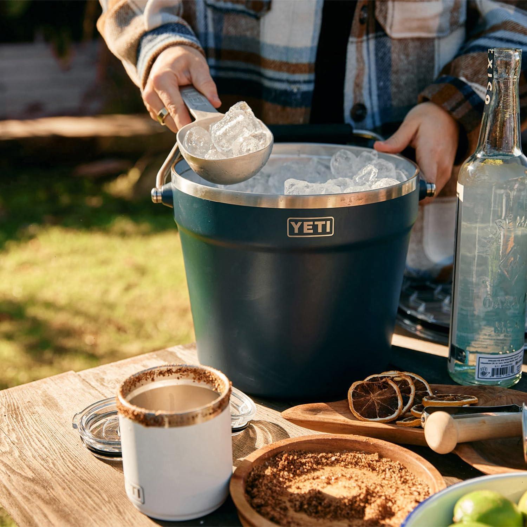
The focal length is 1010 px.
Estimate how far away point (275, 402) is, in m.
1.022
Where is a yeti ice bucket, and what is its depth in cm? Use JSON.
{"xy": [293, 276], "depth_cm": 95.4}
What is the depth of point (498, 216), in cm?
98.5
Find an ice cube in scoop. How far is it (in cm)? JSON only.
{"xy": [234, 126], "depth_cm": 103.7}
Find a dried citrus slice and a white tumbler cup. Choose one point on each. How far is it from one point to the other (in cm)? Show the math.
Dried citrus slice: pixel (448, 400), depth ≈ 95.3 cm
White tumbler cup: pixel (176, 440), depth ≈ 80.0 cm
Gap across the image ≈ 24.5 cm
Depth gap = 95.3 - 80.0 = 15.3 cm
Distance = √(gap across the image² + depth gap²) = √(24.5² + 15.3²) = 28.9 cm
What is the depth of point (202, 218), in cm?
96.8
